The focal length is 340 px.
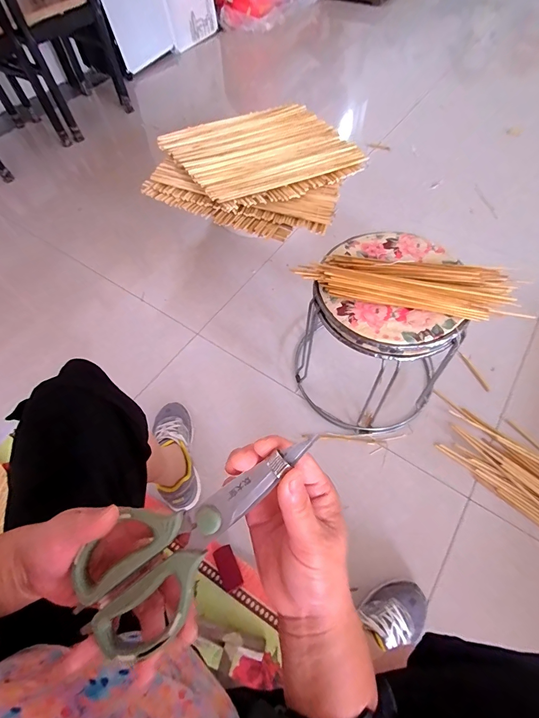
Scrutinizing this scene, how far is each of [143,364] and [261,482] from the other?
82.6 centimetres

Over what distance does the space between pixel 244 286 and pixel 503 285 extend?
2.295ft

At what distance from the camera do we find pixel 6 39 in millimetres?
1310

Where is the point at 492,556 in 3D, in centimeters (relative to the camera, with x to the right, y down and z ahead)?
(44.8, 39.7, 68.0)

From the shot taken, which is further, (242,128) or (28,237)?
(28,237)

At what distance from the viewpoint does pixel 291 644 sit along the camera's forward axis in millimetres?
238

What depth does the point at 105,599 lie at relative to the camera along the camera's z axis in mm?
243

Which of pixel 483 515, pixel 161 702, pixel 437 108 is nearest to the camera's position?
pixel 161 702

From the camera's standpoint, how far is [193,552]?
0.741 ft

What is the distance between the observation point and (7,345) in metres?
1.622

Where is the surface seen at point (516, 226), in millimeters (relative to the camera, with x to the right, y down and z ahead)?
(822, -441, 1126)

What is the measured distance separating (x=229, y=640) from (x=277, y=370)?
568 mm

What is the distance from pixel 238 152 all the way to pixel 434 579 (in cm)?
122.0

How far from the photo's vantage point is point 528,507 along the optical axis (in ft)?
2.350

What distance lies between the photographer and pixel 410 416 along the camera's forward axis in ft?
2.708

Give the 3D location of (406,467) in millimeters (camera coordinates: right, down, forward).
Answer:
(312, 249, 775)

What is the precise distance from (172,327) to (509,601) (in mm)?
993

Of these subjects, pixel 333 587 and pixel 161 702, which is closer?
pixel 333 587

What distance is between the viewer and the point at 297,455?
0.719 ft

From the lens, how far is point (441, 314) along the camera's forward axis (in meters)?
0.579

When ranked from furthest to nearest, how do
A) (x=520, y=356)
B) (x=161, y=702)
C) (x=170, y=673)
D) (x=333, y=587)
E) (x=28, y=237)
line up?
(x=28, y=237) → (x=520, y=356) → (x=170, y=673) → (x=161, y=702) → (x=333, y=587)

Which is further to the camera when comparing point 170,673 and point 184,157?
point 184,157

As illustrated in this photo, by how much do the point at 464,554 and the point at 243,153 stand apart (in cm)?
119.5
